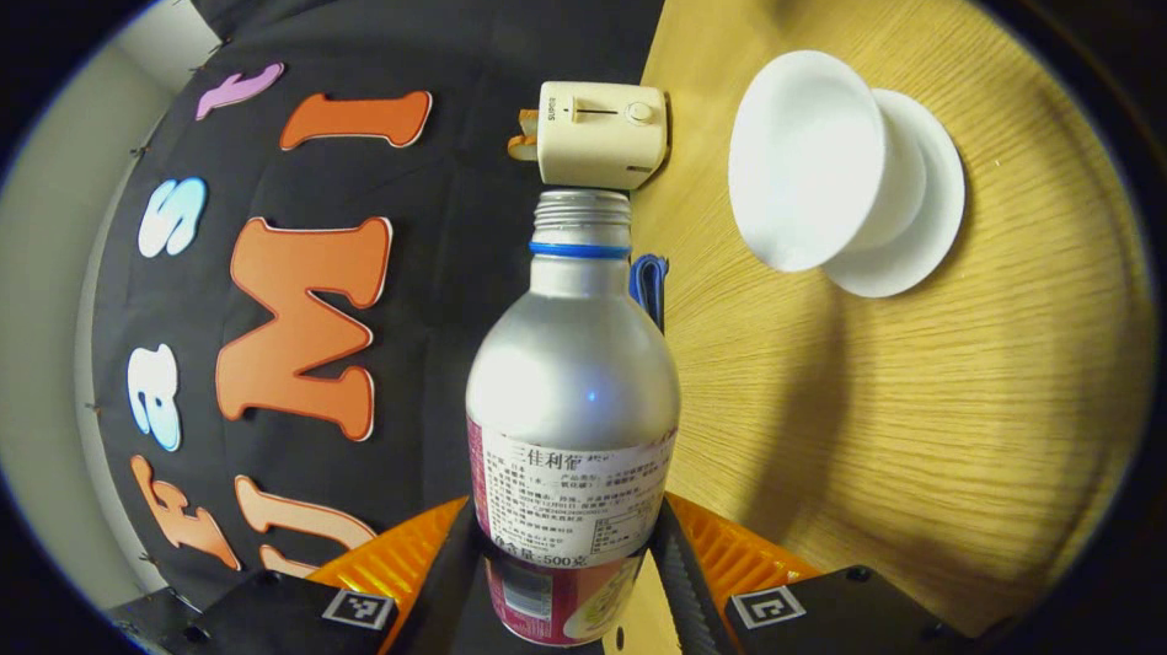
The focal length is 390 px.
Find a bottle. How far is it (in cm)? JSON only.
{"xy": [574, 390], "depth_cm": 8.7}
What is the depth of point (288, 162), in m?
0.54
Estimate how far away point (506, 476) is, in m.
0.10
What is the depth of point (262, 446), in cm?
50.5
